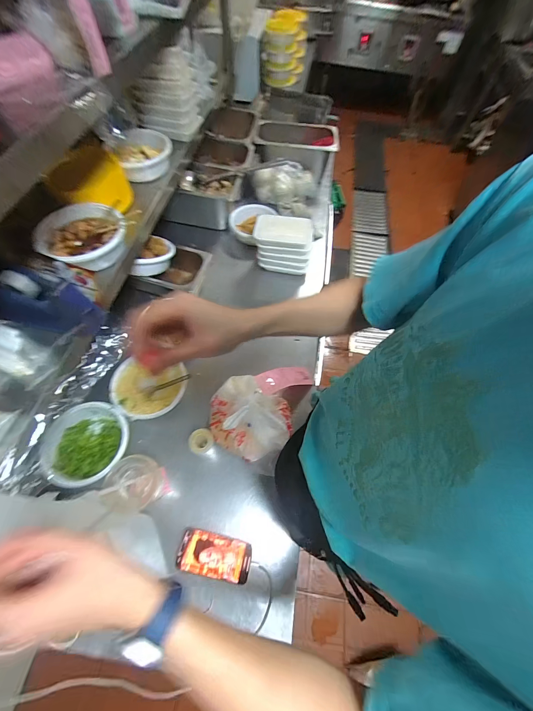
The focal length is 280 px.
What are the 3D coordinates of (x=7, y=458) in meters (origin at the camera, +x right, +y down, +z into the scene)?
(-0.377, 0.150, 0.407)

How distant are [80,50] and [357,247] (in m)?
2.14

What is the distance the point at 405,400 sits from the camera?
0.28 metres

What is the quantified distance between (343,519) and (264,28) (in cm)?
175.0

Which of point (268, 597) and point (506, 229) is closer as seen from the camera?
point (506, 229)

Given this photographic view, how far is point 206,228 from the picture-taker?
100.0 cm

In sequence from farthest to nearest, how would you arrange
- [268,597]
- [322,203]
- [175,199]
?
[322,203], [175,199], [268,597]

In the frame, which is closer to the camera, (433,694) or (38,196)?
(433,694)

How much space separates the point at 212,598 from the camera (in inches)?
20.00

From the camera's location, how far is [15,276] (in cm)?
44.8

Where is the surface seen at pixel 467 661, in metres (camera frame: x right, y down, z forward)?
(0.156, 0.238, 0.217)

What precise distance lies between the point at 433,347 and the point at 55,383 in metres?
0.55

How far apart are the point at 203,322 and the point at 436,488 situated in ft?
0.86

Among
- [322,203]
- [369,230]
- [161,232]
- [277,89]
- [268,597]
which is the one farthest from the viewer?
[369,230]

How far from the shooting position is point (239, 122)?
1043 millimetres

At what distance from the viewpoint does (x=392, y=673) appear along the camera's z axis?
24.5 cm

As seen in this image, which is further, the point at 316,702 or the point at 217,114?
the point at 217,114

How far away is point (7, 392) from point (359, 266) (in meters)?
2.32

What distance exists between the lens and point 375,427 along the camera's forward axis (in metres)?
0.32

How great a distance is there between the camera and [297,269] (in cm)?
90.4

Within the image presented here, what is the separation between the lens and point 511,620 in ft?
0.58

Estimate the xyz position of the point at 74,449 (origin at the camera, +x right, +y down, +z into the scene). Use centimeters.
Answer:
(-42.8, 21.0, 62.3)

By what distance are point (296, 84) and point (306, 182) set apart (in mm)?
949
